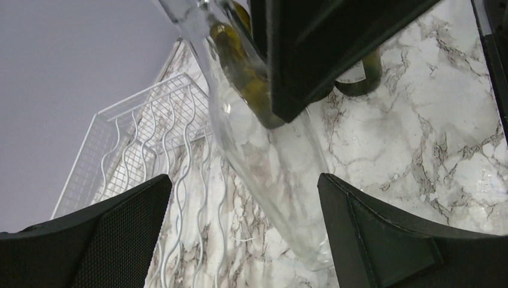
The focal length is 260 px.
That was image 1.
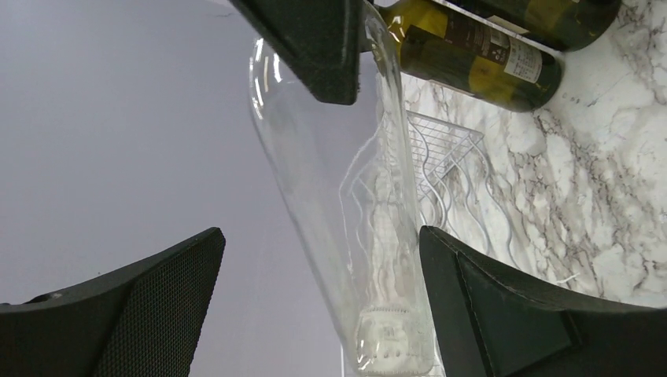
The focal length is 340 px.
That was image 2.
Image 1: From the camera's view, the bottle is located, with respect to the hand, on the right.
